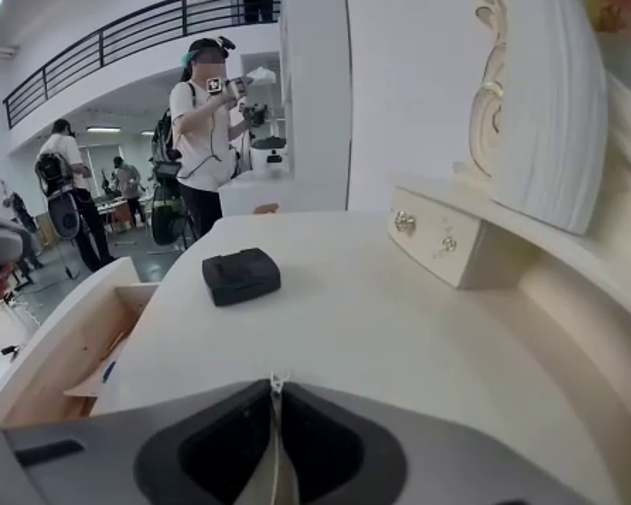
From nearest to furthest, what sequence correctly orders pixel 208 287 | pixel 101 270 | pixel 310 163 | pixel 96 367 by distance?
pixel 208 287 < pixel 96 367 < pixel 101 270 < pixel 310 163

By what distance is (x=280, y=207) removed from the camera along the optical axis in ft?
3.268

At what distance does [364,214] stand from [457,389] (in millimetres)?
361

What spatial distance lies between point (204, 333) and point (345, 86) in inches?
41.23

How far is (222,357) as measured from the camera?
4.82 inches

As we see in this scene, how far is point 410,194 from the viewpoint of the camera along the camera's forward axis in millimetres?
253

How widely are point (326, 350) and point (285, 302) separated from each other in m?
0.060

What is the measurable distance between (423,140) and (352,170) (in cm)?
52.5

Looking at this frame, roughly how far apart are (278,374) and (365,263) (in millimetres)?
162

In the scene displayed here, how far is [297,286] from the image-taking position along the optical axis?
0.657 ft

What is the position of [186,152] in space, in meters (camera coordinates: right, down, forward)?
(-0.614, -0.515, 0.900)

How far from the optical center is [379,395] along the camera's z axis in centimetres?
10.4

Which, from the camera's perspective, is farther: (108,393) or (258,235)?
(258,235)

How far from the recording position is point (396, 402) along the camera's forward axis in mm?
100

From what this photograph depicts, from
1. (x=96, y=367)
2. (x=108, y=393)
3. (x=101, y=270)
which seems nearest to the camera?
(x=108, y=393)

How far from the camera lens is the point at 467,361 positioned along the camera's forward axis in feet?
0.403

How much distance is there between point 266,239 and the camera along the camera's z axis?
12.07 inches

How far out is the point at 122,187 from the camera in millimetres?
2637

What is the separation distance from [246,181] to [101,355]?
3.430ft

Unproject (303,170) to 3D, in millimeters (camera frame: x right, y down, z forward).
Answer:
(-48, -370, 945)

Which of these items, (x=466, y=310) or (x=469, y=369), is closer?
(x=469, y=369)

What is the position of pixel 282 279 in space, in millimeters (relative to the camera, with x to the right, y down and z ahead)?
(-33, 27, 210)
